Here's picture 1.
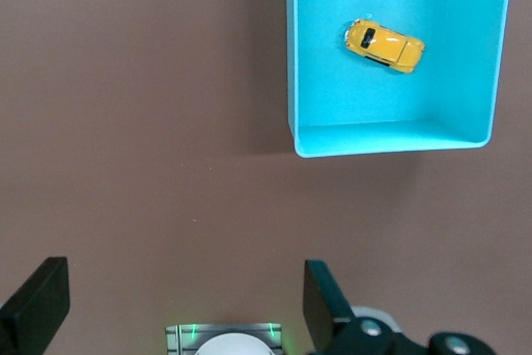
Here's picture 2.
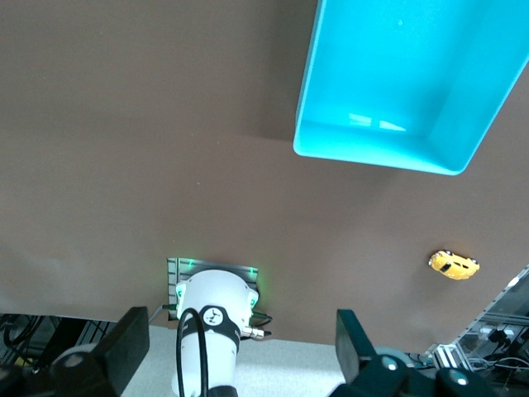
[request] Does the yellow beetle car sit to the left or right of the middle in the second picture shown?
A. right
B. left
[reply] A
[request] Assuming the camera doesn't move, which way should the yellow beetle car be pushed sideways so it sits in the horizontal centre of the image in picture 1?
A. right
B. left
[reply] B
